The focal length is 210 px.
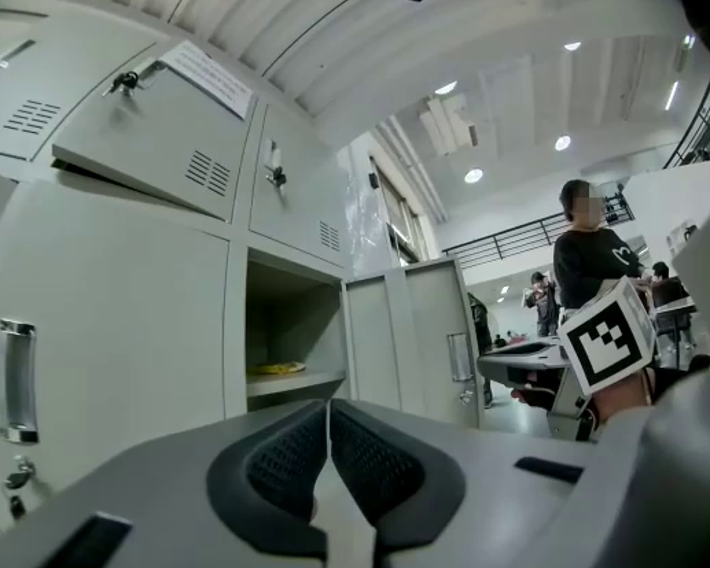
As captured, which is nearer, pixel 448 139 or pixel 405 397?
pixel 405 397

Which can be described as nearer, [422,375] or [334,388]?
[422,375]

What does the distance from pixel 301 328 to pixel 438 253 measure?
6260mm

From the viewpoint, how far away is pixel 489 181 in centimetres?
517.9

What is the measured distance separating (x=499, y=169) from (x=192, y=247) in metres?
6.669

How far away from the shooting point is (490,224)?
5.528m

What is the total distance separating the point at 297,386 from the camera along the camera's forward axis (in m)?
0.350

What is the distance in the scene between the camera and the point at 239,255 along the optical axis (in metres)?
0.278

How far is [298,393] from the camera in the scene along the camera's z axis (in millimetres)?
546

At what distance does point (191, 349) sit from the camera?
0.188m

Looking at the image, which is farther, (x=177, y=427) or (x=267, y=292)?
(x=267, y=292)

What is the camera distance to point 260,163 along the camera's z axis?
36.3 centimetres

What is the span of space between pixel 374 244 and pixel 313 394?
2.136 ft

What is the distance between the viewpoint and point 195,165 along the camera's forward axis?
0.236m

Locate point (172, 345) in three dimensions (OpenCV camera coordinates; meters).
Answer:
(-0.198, 0.065, 0.170)

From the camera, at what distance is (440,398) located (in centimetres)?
37.0

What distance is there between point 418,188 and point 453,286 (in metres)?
5.886

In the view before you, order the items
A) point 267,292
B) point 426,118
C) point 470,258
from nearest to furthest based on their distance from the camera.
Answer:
point 267,292 → point 426,118 → point 470,258

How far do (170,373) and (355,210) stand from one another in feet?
2.707

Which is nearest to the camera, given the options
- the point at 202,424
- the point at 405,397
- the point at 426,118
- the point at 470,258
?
the point at 202,424

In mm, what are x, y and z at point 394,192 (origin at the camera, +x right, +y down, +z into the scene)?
(1063, -2379, 5255)

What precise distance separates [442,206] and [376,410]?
7167 mm

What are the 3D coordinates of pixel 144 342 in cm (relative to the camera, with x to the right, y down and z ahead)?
(-21.4, 5.8, 14.6)
